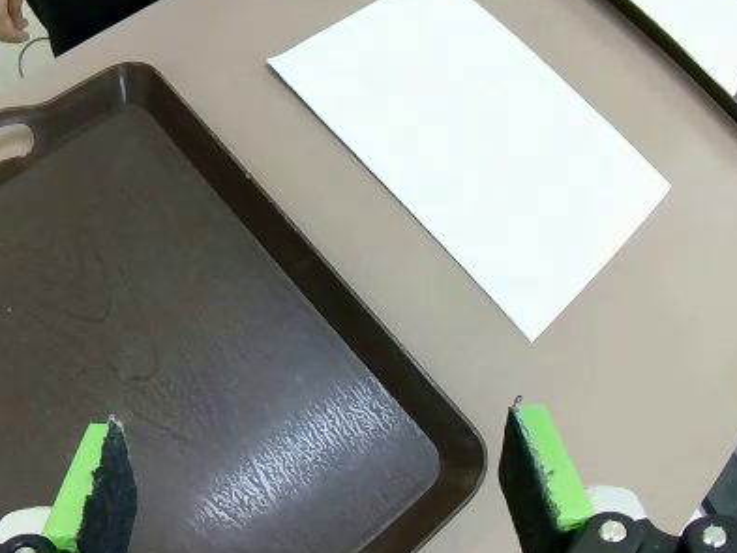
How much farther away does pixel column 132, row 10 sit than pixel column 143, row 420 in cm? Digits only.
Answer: 34.3
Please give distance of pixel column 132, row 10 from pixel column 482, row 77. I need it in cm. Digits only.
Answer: 45.1
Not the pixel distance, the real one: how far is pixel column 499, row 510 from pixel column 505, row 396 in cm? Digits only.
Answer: 7.9
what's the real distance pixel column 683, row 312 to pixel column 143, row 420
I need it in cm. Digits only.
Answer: 41.7
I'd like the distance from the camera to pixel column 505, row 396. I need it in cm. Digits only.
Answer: 45.6
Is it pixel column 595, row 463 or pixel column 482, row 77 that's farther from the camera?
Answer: pixel column 482, row 77
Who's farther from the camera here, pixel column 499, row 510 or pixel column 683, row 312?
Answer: pixel column 683, row 312
